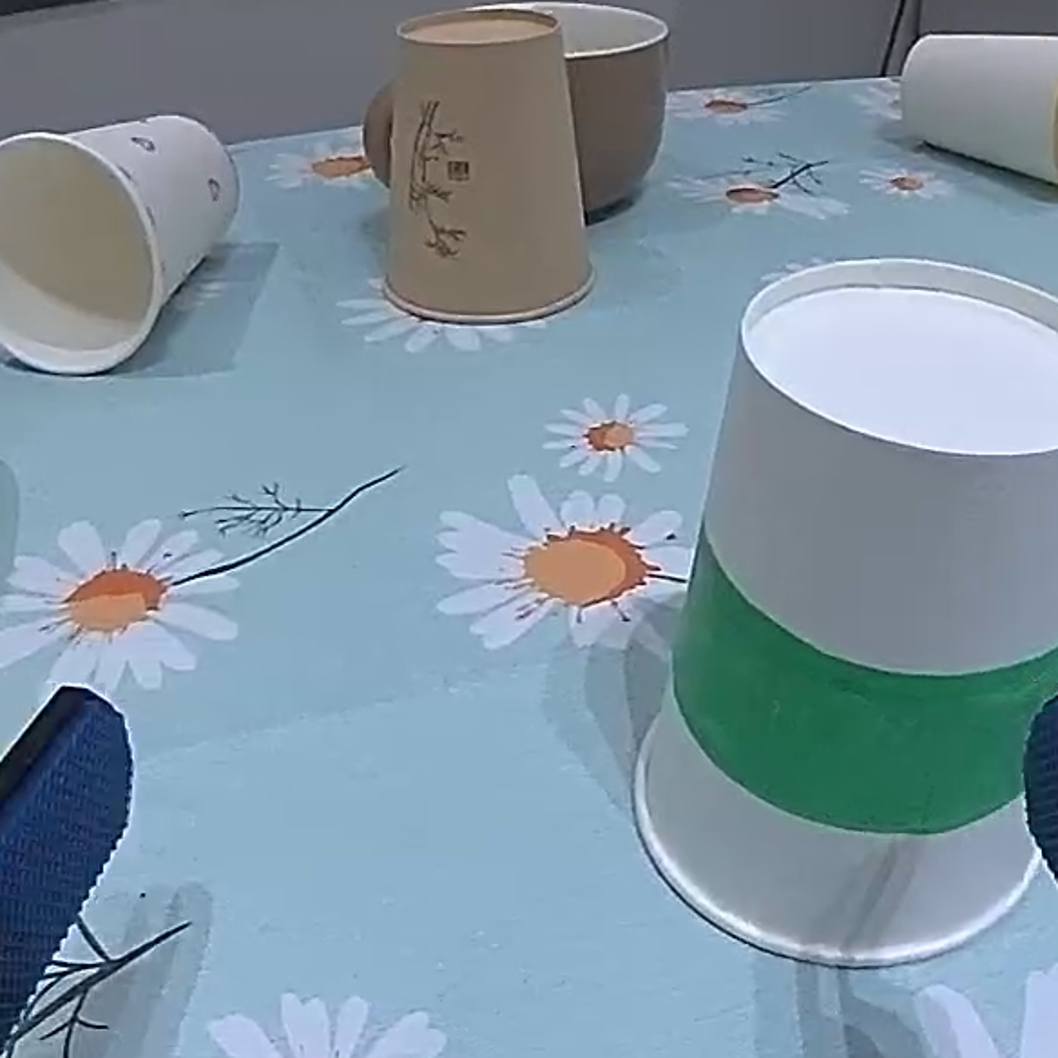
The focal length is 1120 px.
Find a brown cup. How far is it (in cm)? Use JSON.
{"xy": [488, 214], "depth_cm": 33.2}
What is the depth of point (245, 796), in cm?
18.3
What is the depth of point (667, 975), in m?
0.15
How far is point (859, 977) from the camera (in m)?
0.15
